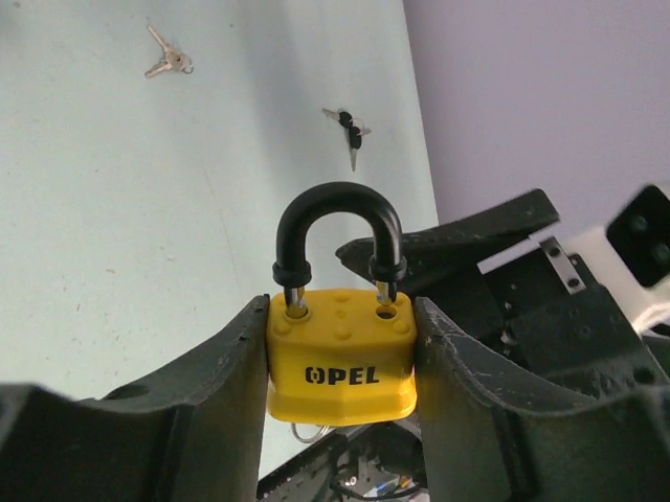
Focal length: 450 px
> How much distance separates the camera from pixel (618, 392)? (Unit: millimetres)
187
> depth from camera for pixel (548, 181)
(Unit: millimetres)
707
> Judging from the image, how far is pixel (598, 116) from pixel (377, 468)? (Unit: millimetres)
591
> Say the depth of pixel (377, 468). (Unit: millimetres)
591
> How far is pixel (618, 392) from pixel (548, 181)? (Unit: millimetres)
590
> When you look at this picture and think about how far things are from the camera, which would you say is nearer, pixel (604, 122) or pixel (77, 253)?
pixel (77, 253)
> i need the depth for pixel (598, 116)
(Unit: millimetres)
645
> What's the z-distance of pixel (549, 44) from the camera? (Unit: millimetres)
674
